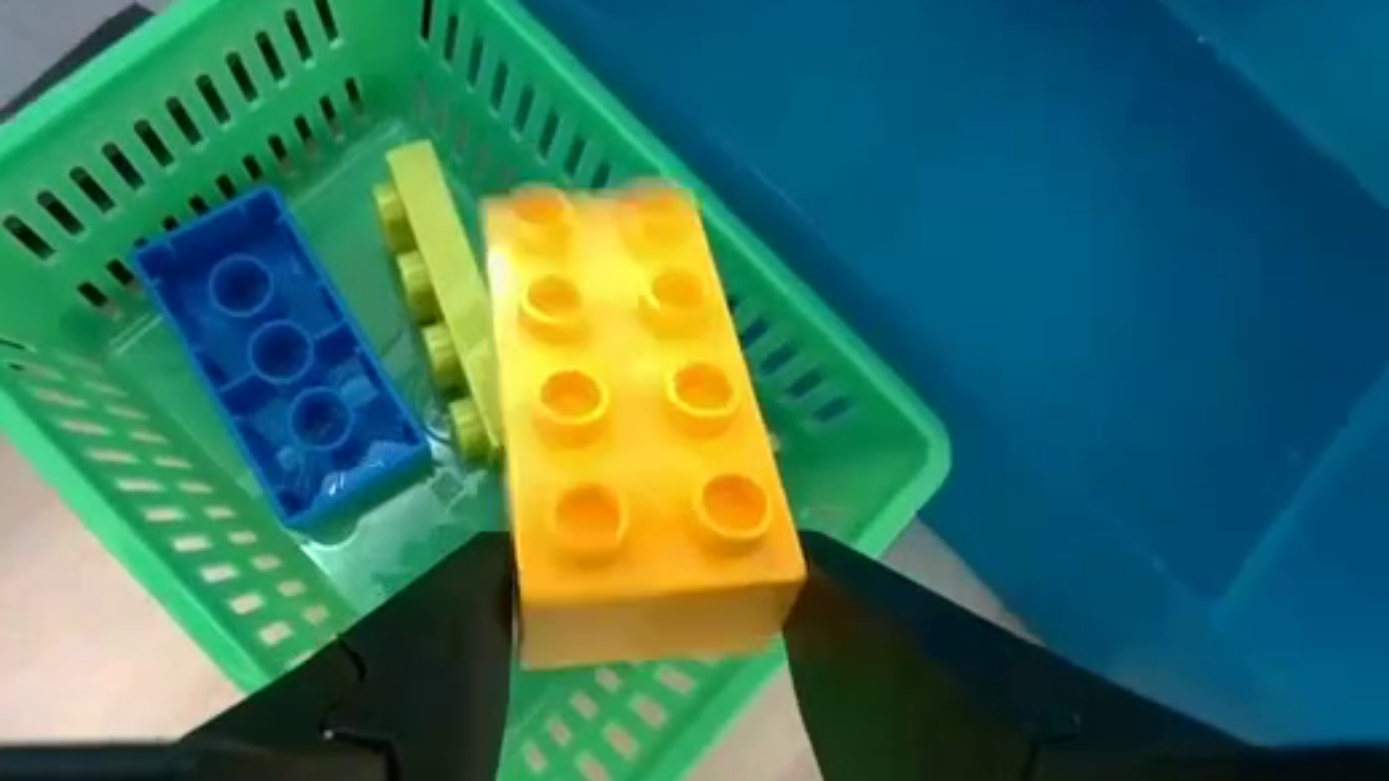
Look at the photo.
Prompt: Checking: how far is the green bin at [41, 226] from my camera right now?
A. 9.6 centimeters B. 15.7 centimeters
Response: B. 15.7 centimeters

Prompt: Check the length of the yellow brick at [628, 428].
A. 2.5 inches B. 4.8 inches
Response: A. 2.5 inches

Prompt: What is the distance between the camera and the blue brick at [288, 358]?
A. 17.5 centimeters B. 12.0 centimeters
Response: A. 17.5 centimeters

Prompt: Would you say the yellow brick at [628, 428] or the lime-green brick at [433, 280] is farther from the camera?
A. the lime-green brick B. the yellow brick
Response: A. the lime-green brick

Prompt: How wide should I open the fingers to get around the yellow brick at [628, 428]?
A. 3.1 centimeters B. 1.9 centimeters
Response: A. 3.1 centimeters

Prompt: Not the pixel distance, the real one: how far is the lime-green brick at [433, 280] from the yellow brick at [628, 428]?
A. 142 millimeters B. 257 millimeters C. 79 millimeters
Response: C. 79 millimeters

